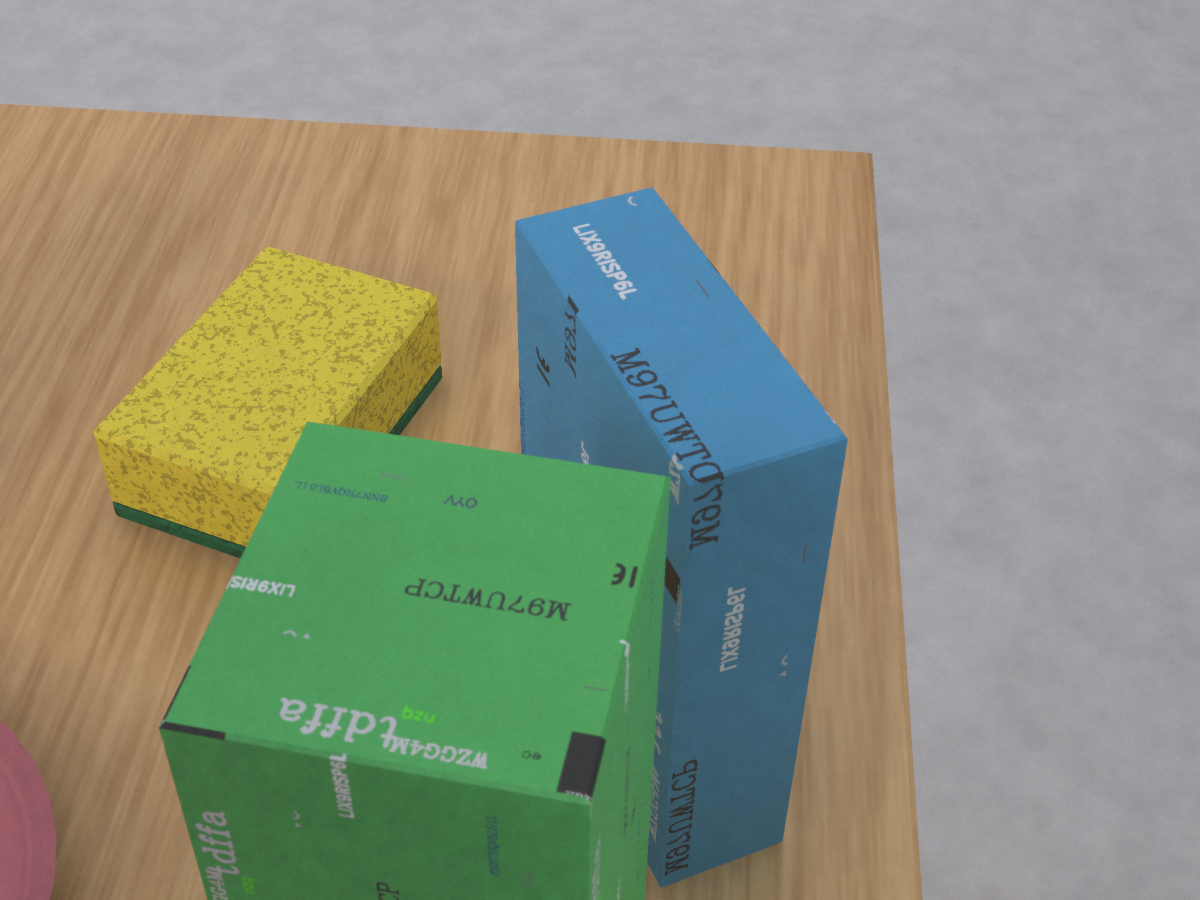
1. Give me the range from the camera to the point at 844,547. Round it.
54 cm
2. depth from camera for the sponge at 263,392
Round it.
54 cm
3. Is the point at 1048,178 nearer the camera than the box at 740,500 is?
no
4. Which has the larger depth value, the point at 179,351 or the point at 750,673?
the point at 179,351
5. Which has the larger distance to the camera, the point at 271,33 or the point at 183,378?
the point at 271,33
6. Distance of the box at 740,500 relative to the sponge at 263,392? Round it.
23 cm
